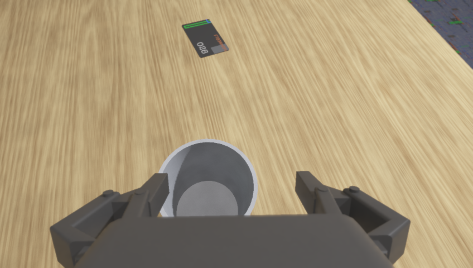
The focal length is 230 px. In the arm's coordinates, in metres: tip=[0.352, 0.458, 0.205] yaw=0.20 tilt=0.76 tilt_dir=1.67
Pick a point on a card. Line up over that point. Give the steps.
Card: pixel (204, 38)
Going straight down, the gripper lands at: (220, 219)
Offset right in the image ~ -0.029 m
Offset up in the image ~ 0.298 m
Image right, in the arm's axes = (cos(yaw), sin(yaw)) = (cos(0.20), sin(0.20)) = (0.980, 0.199)
Image up, in the arm's axes = (-sin(yaw), cos(yaw)) = (-0.199, 0.980)
Move = offset right * image right + offset up * image up = -0.029 * (0.980, 0.199) + 0.298 * (-0.199, 0.980) = (-0.088, 0.286) m
Goal = tip + move = (0.352, 0.458) + (-0.088, 0.286) = (0.264, 0.744) m
Length of the move = sqrt((-0.088)**2 + 0.286**2) = 0.299 m
Already lined up (within 0.02 m)? 0.299 >= 0.02, so no
